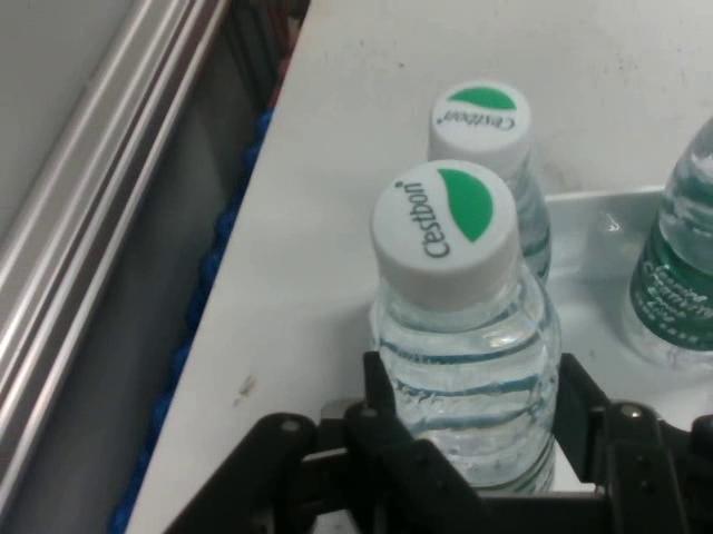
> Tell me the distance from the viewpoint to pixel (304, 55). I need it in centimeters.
The camera sees pixel (304, 55) at a depth of 53.5 cm.
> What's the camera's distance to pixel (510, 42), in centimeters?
Pixel (510, 42) lies at roughly 50.8 cm from the camera.
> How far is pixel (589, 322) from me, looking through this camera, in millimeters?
From the lens, pixel (589, 322) is about 375 mm away.
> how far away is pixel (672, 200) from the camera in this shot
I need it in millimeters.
Measured from the camera, pixel (672, 200) is 280 mm away.
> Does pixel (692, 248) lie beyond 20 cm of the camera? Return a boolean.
True
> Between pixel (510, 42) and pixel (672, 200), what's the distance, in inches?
The straight-line distance between pixel (510, 42) and pixel (672, 200) is 10.6 in.
